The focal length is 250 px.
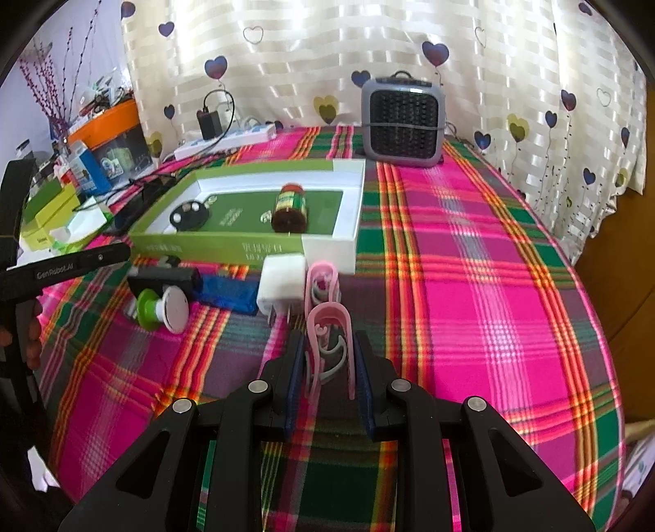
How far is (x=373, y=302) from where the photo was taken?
0.17 m

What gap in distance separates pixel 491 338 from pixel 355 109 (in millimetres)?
555

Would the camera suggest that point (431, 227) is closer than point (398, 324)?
No

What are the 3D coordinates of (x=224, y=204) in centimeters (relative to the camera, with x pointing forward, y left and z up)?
(28.5, 12.5, 8.6)

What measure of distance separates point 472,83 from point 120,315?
70.4 cm

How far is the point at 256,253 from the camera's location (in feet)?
0.63

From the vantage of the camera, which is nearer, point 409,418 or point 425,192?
point 409,418

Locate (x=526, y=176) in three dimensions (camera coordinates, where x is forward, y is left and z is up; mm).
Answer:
(483, -545, 265)

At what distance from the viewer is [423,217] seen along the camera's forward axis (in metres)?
0.24

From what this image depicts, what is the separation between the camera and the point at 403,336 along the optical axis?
0.15 metres

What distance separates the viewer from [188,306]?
182mm

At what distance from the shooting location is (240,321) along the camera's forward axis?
0.17 m

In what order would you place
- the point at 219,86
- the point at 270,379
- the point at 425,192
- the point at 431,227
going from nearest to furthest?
the point at 270,379
the point at 431,227
the point at 425,192
the point at 219,86

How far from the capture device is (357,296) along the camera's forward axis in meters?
0.18

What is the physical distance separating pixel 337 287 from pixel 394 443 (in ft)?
0.35

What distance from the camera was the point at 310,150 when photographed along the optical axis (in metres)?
0.41

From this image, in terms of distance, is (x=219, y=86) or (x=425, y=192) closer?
(x=425, y=192)

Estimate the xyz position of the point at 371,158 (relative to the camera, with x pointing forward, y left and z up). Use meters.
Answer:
(0.339, -0.067, 0.170)

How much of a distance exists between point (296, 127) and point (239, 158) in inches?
8.34

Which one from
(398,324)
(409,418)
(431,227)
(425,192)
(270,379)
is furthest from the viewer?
(425,192)

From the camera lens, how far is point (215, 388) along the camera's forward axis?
0.14 metres

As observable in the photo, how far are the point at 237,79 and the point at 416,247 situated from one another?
0.58m

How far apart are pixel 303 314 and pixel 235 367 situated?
0.194 ft
